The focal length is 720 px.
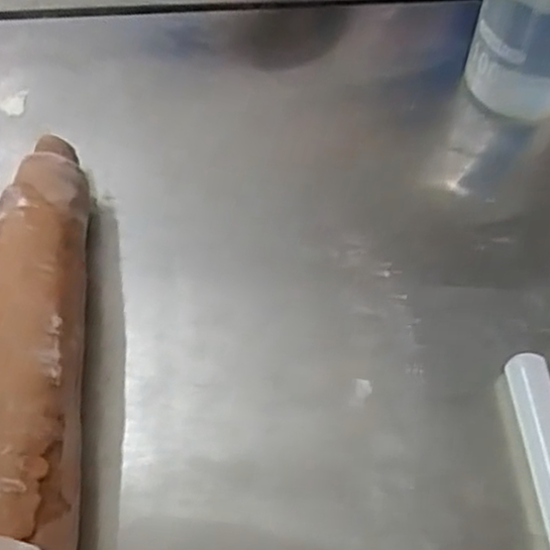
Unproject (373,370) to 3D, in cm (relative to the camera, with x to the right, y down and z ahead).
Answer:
(6.8, 6.6, 49.0)

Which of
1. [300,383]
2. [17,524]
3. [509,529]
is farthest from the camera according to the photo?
[300,383]

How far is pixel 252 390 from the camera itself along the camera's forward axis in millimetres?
486

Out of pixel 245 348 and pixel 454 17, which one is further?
pixel 454 17

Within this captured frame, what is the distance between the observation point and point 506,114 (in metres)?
0.612

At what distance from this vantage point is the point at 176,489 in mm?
447

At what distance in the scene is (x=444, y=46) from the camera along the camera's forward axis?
2.293 ft

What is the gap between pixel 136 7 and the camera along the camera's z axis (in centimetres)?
68.7

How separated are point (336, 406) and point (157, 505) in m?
0.132

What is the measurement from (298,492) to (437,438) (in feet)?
0.319

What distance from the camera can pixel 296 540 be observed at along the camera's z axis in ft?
1.418

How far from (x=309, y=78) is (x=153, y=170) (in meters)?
0.204

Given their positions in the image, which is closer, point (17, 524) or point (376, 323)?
point (17, 524)

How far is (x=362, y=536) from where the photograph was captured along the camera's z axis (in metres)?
0.429

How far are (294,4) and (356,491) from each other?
455 millimetres

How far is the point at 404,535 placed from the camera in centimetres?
42.7

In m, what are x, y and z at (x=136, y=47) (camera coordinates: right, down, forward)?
(-0.125, -0.204, 0.669)

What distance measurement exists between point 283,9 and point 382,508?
465 millimetres

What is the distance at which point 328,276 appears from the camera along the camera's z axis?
0.535m

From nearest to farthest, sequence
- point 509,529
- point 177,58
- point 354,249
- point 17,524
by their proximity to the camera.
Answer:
point 17,524
point 509,529
point 354,249
point 177,58

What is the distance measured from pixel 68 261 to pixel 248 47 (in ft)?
1.023

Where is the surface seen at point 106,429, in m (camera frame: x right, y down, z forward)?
(-0.116, 0.107, 0.491)

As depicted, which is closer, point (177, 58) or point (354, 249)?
point (354, 249)
